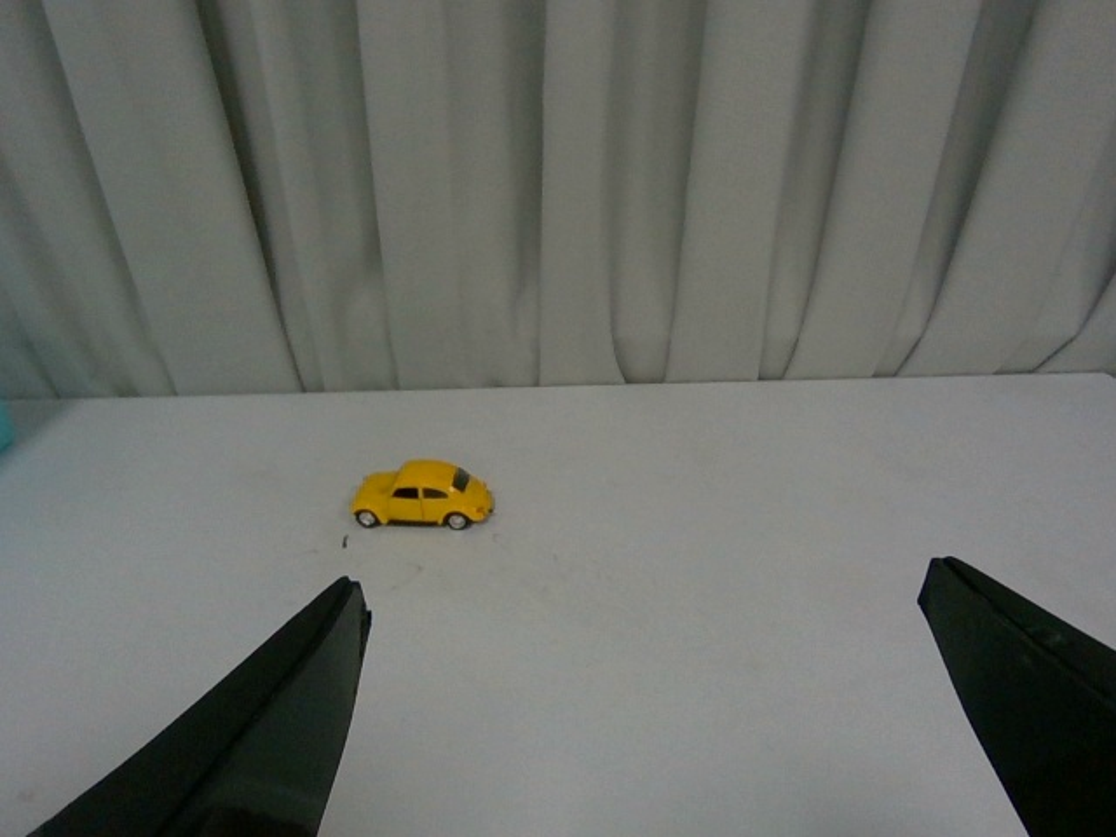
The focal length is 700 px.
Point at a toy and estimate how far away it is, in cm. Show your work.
Position in the image: (431, 492)
Edge pixels: (356, 493), (491, 496)
Apparent span = sqrt((491 - 356)^2 + (496 - 493)^2) = 135 px
Real span ≈ 9.6 cm
Depth = focal length * real span / apparent span = 700 * 9.6 / 135 = 49.8 cm
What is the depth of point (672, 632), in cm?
42.6
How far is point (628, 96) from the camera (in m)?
0.533
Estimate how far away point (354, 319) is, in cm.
63.1
